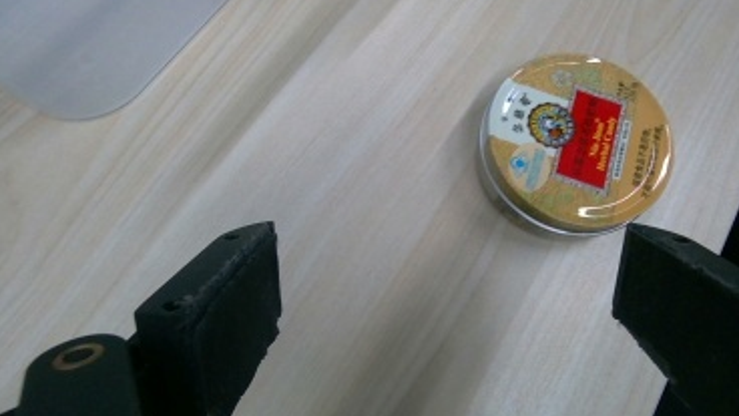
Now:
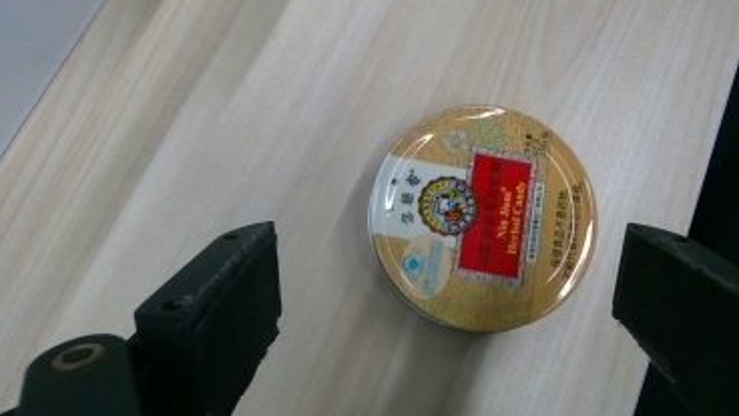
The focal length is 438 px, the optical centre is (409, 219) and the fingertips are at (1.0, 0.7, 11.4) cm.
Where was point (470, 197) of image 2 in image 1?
[570, 121]
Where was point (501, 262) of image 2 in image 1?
[591, 174]
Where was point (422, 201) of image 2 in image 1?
[531, 118]
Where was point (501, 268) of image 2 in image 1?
[590, 179]
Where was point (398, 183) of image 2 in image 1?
[513, 102]
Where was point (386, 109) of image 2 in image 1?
[496, 60]
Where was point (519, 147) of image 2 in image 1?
[612, 91]
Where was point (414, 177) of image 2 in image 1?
[526, 99]
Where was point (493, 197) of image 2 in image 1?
[588, 125]
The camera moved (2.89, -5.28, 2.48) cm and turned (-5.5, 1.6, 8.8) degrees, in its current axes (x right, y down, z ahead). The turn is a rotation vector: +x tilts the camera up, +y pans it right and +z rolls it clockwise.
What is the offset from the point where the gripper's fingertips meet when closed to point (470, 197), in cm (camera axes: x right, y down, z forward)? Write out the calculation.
Match in image 1: (570, 121)
Lens distortion: small
Corrected for the turn = (570, 121) rotated by (5.5, -1.6, -8.8) degrees = (540, 54)
Parallax in y = 54 − 197 = -143 px
Pixels from centre = 54 − 219 = -165 px
Depth = (focal length × move down − pixels from centre × move ahead) / parallax = (438 × (-5.28) − (-165) × 2.48) / (-143) = (-2312.64 − (-409.2)) / (-143) = -1903.44 / (-143) = 13.3 cm
Right of the camera = (x − centre x) × depth / focal length = (470 − 409) × 13.3 / 438 = 1.9 cm
Down from the camera = (y − centre y) × depth / focal length = (197 − 219) × 13.3 / 438 = -0.7 cm
From the fingertips = (right, down, depth) − fingertips = (1.9, -0.7, 13.3) − (1.0, 0.7, 11.4) = (0.9, -1.4, 1.9) cm
If I closed now, would that point be between the fingertips? no
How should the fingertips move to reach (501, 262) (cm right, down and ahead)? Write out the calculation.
Match in image 1: (591, 174)
Lens distortion: small
Corrected for the turn = (591, 174) rotated by (5.5, -1.6, -8.8) degrees = (568, 105)
Parallax in y = 105 − 262 = -157 px
Pixels from centre = 105 − 219 = -114 px
Depth = (focal length × move down − pixels from centre × move ahead) / parallax = (438 × (-5.28) − (-114) × 2.48) / (-157) = (-2312.64 − (-282.72)) / (-157) = -2029.92 / (-157) = 12.9 cm
Right of the camera = (x − centre x) × depth / focal length = (501 − 409) × 12.9 / 438 = 2.7 cm
Down from the camera = (y − centre y) × depth / focal length = (262 − 219) × 12.9 / 438 = 1.3 cm
From the fingertips = (right, down, depth) − fingertips = (2.7, 1.3, 12.9) − (1.0, 0.7, 11.4) = (1.7, 0.6, 1.5) cm
If I closed now, would that point be between the fingertips? maybe
